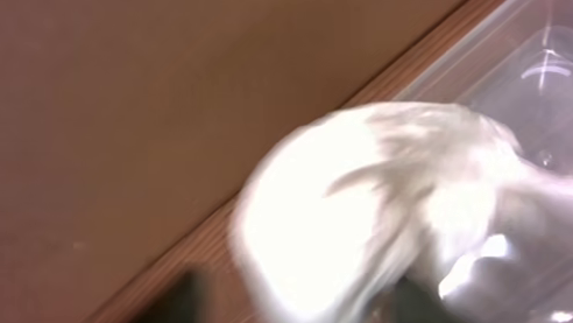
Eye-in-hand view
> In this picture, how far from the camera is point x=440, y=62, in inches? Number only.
11.4
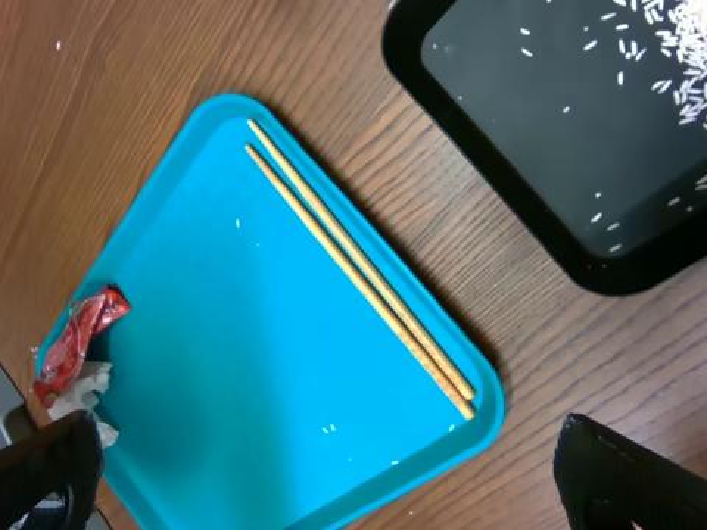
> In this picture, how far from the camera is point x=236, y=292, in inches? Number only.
14.9
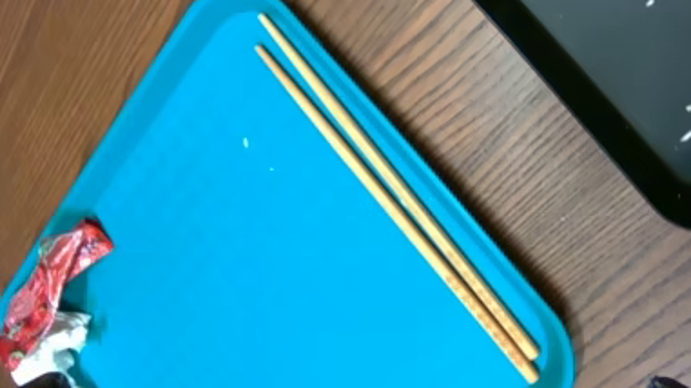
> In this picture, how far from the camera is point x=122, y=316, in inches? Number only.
18.1
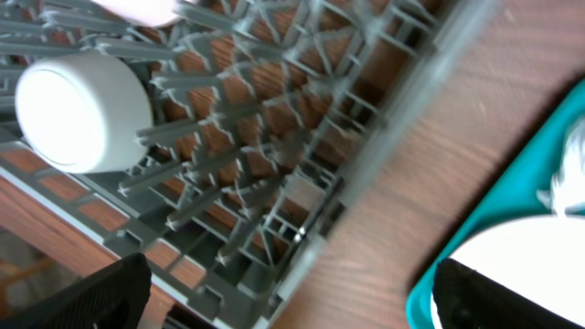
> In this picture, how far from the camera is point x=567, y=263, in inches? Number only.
10.2
